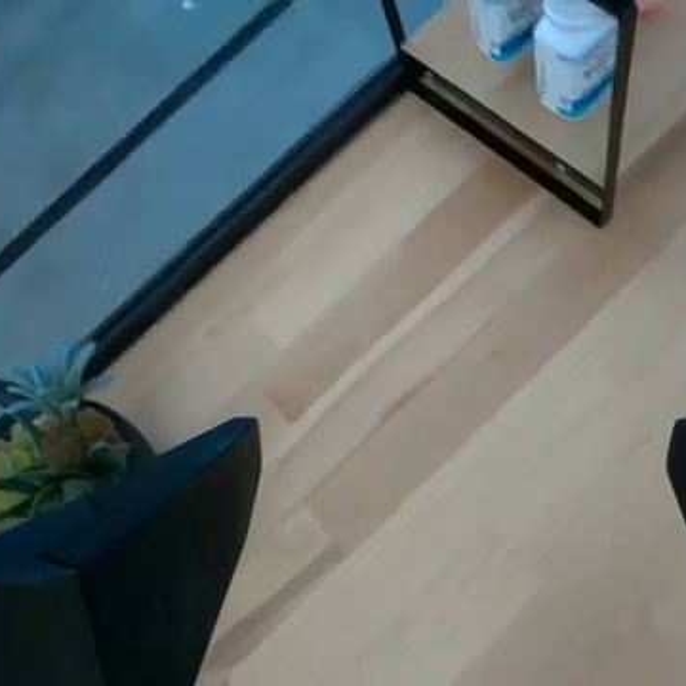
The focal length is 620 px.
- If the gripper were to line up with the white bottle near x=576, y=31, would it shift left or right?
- Right
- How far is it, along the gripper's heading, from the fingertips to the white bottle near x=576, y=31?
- 29.0 centimeters
